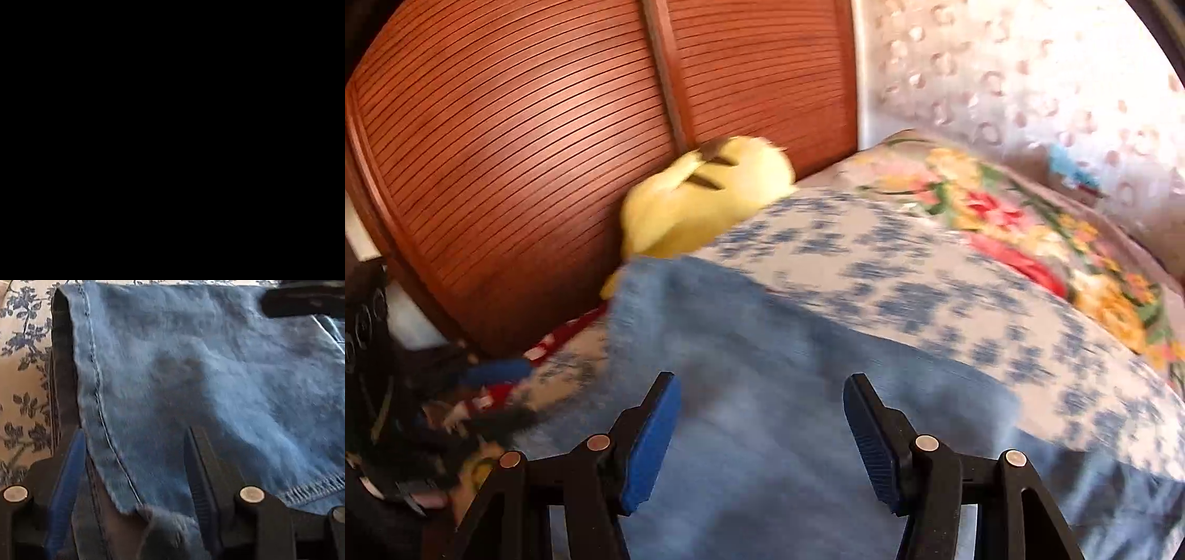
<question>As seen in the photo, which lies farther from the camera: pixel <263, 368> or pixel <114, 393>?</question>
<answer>pixel <263, 368></answer>
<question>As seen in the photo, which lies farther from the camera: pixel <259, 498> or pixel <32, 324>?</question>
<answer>pixel <32, 324></answer>
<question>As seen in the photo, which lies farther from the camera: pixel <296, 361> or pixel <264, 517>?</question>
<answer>pixel <296, 361></answer>
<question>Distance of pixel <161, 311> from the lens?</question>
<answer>22.1 centimetres</answer>
